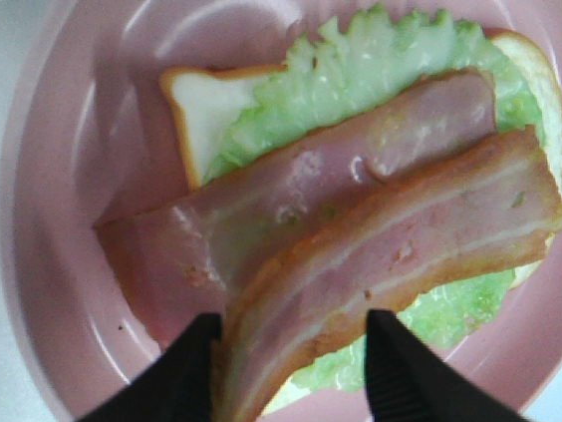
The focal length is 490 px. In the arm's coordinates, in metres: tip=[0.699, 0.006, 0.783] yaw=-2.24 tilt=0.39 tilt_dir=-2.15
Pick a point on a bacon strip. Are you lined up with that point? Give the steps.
Bacon strip: at (478, 211)
Spot straight below the gripper: (291, 347)
Error right in the image ≈ 0.070 m
Error up in the image ≈ 0.023 m
Image right, in the arm's axes = (cos(yaw), sin(yaw)) = (cos(-2.24), sin(-2.24)) = (-0.620, -0.784)
Image up, in the arm's axes = (-sin(yaw), cos(yaw)) = (0.784, -0.620)
Move = error right × image right + error up × image up = 0.070 × (-0.620, -0.784) + 0.023 × (0.784, -0.620) = (-0.025, -0.069) m
Target = tip + move = (0.699, 0.006) + (-0.025, -0.069) = (0.674, -0.063) m
Length of the move = √((-0.025)² + (-0.069)²) = 0.073 m
Lined up (within 0.02 m)? 0.073 ≥ 0.02, so no
